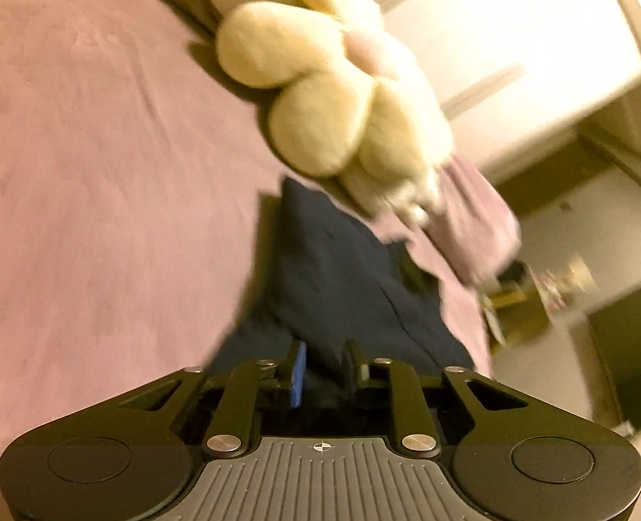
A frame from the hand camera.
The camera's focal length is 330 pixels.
I want to know how far the pink-purple bed cover @ <99, 196> is from the camera. Answer in cm. Return JSON.

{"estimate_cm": 22.0}

Say the depth of the dark navy jacket @ <342, 280>. Answer in cm. Return JSON.

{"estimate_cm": 34.0}

Between the cream plush toy @ <333, 99> and point <576, 276>, how far is it? Answer in cm. Return JSON.

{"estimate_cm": 217.5}

distance from camera to the cream plush toy @ <333, 99>? Answer in cm. Return JSON.

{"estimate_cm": 46.0}

Which is nearer to the camera, would you say: point <519, 99> or point <396, 93>? Return JSON.

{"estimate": "point <396, 93>"}

camera to point <101, 211> longer than camera to point <543, 131>? Return JSON.

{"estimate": false}

